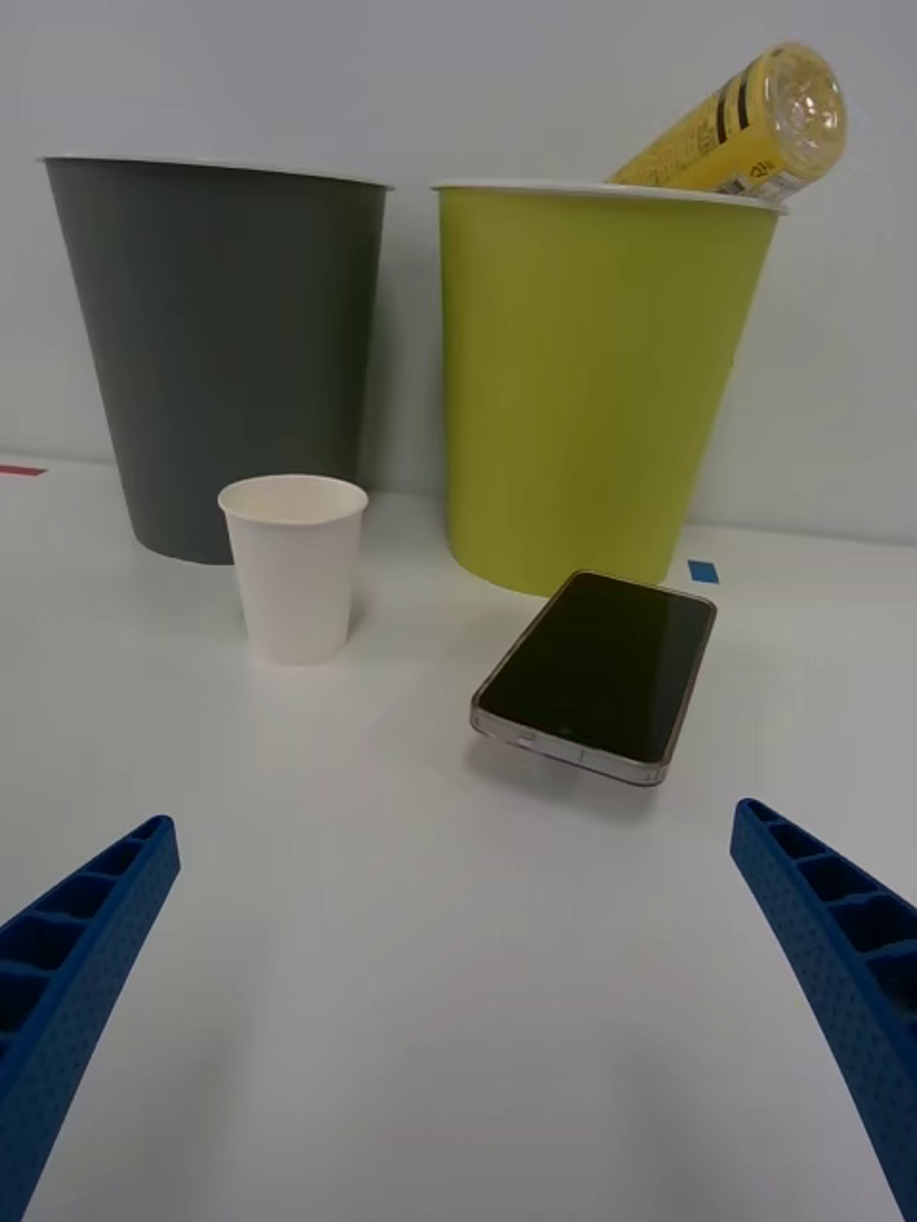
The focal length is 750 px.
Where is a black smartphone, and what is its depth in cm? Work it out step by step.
Location: (610, 676)
Opposite edges: (517, 642), (688, 698)
Size in pixels = sqrt((688 - 517)^2 + (698 - 642)^2) = 180 px
Real size ≈ 7.8 cm
Distance = focal length * real size / size in pixels = 750 * 7.8 / 180 = 32.5 cm
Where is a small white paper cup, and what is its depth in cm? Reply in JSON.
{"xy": [295, 558], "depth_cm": 35.1}
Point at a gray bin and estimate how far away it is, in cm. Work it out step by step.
Location: (211, 329)
Opposite edges: (181, 556), (216, 166)
Size in pixels = sqrt((216 - 181)^2 + (556 - 166)^2) = 392 px
Real size ≈ 23.0 cm
Distance = focal length * real size / size in pixels = 750 * 23.0 / 392 = 44.0 cm
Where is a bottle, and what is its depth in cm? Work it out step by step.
Location: (784, 121)
Opposite edges: (703, 104), (781, 200)
Size in pixels = sqrt((781 - 703)^2 + (200 - 104)^2) = 124 px
Real size ≈ 6.2 cm
Distance = focal length * real size / size in pixels = 750 * 6.2 / 124 = 37.5 cm
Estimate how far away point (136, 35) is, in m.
0.492
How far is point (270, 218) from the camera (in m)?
0.382
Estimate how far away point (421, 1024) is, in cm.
21.9
